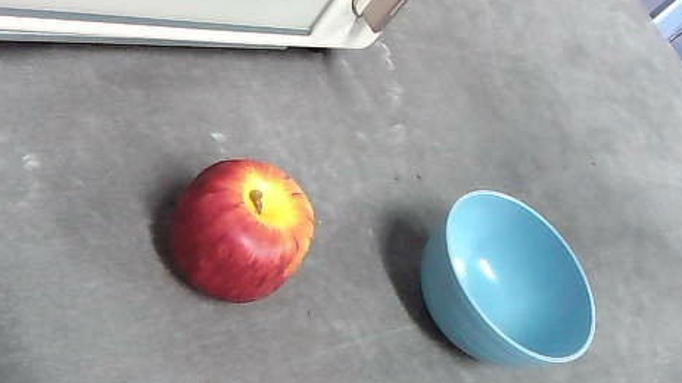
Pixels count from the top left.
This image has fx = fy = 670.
<question>I'm curious how wide the apple is. Roughly is fine.</question>
<answer>0.08 m</answer>
<question>How much distance separates the camera from the apple? Roughly is fine.</question>
<answer>0.33 m</answer>
